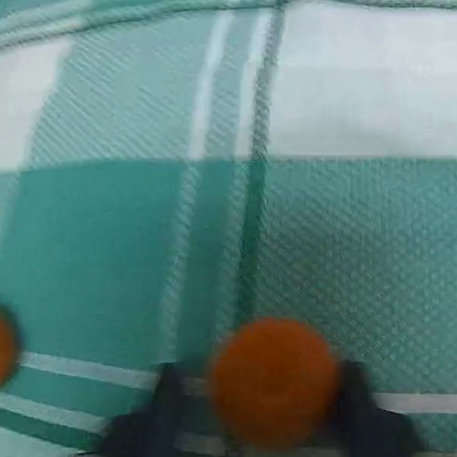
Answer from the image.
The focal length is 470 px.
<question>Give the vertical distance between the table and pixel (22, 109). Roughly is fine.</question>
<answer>0 centimetres</answer>
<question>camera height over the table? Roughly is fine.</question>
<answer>13 centimetres</answer>
